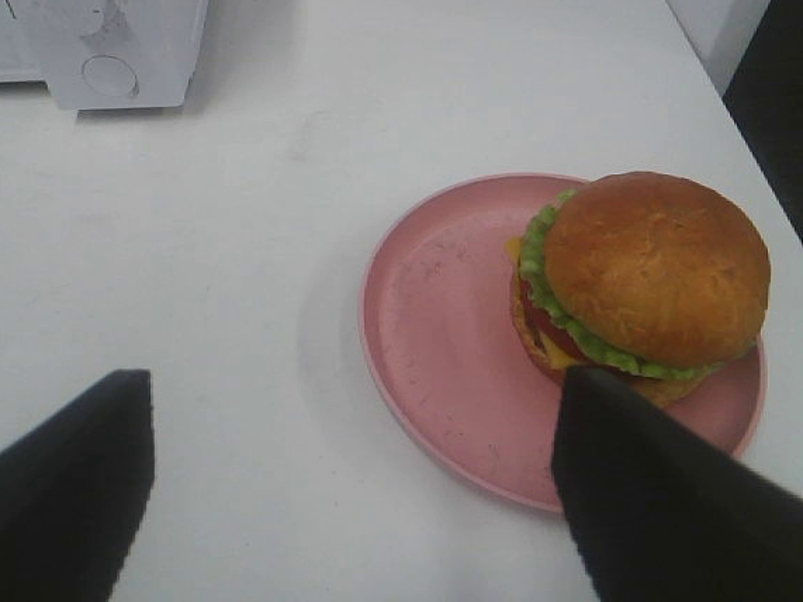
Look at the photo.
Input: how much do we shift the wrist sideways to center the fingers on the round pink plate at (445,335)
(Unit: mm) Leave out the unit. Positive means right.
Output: 56
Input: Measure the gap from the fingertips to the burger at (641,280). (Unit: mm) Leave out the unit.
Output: 204
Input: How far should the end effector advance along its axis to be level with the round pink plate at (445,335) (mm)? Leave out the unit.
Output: 244
